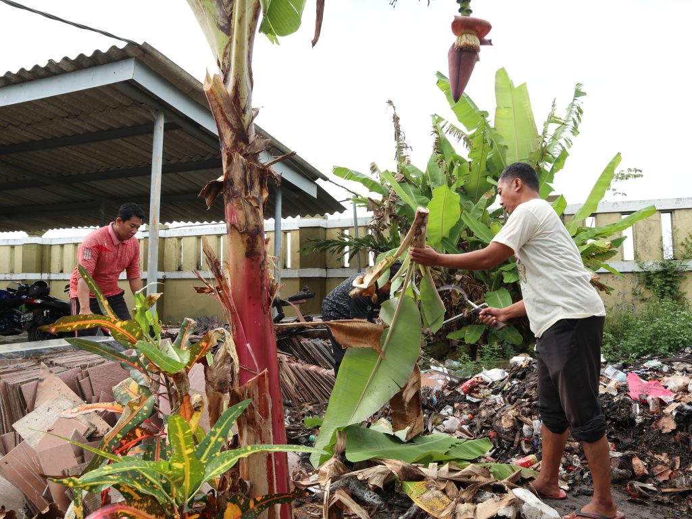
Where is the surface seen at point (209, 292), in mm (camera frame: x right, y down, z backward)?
(-374, 90, -1331)

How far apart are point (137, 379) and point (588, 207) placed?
6.23 metres

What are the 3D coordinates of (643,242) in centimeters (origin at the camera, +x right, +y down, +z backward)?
(466, -27, -758)

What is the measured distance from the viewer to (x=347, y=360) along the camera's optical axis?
1.96 meters

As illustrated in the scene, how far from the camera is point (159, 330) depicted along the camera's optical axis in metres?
1.32

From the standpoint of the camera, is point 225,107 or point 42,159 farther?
point 42,159

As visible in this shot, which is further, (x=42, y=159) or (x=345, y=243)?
(x=345, y=243)

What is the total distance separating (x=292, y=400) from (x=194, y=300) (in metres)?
5.87

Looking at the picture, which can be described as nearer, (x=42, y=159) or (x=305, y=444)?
(x=305, y=444)

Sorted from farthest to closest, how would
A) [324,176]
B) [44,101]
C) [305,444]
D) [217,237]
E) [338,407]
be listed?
[217,237]
[324,176]
[44,101]
[305,444]
[338,407]

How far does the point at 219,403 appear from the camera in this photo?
121 centimetres

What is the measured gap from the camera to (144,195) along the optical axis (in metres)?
7.96

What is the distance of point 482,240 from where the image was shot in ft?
20.4

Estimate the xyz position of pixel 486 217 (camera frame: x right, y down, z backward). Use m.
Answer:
(1.77, -0.52, -6.07)

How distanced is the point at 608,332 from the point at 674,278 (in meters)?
1.63

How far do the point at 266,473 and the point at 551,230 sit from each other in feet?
5.78

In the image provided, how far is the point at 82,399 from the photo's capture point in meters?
2.38

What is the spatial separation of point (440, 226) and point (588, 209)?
2379mm

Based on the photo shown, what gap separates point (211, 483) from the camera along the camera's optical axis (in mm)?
1137

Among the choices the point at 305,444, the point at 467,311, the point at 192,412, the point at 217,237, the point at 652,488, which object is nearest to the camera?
the point at 192,412

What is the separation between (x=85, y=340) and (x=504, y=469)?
2.07 meters

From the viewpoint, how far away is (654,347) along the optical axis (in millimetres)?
5605

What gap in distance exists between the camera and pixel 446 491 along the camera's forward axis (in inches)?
82.5
